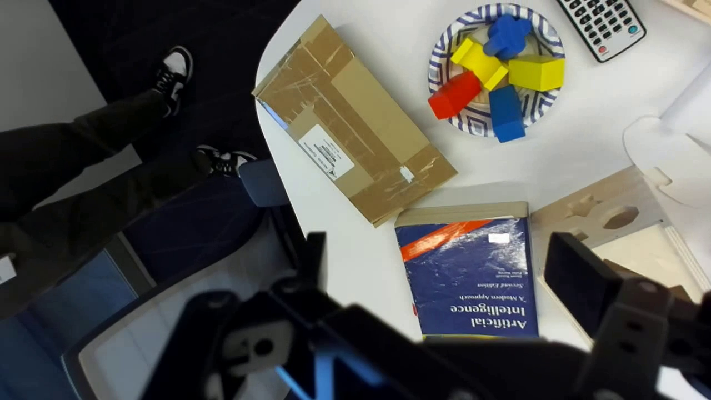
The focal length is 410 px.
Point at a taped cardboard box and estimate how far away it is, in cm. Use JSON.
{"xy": [355, 122], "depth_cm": 52.8}
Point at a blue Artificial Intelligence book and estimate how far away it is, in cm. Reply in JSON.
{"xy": [472, 278], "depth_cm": 62.1}
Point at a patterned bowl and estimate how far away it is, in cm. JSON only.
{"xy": [439, 66], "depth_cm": 48.8}
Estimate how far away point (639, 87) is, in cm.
46.9
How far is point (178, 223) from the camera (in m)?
2.040
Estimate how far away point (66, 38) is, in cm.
153.3
